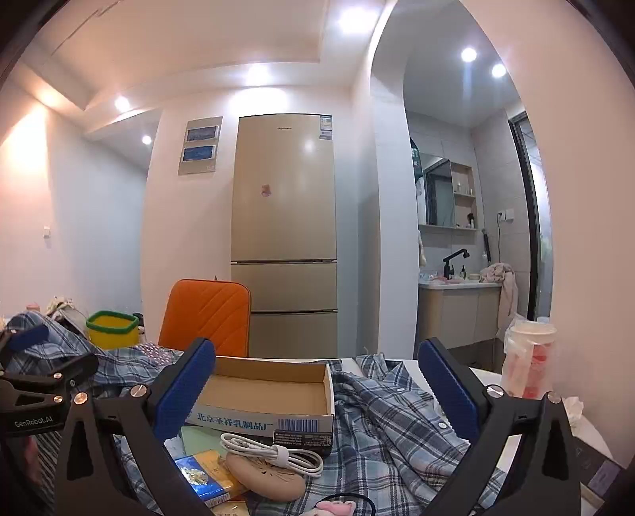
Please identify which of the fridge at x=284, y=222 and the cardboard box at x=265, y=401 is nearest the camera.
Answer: cardboard box
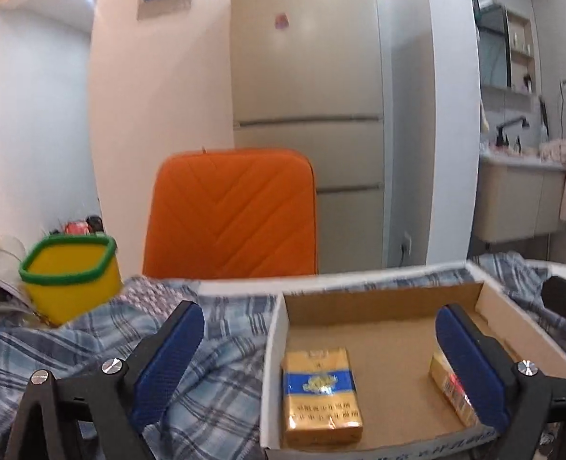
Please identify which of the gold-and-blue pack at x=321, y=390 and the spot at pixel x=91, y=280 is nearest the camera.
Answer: gold-and-blue pack at x=321, y=390
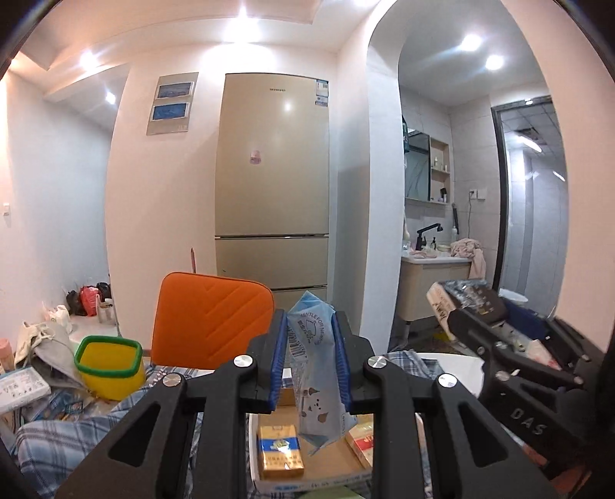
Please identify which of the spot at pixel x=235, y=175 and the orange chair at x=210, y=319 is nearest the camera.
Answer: orange chair at x=210, y=319
